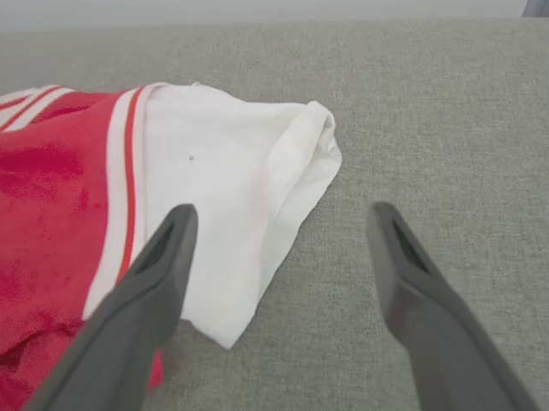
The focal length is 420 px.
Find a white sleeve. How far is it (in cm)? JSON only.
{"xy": [242, 160], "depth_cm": 21.0}
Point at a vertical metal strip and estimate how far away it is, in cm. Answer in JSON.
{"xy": [540, 3], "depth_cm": 47.4}
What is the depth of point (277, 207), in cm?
20.5
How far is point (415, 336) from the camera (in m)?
0.083
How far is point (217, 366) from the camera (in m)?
0.180
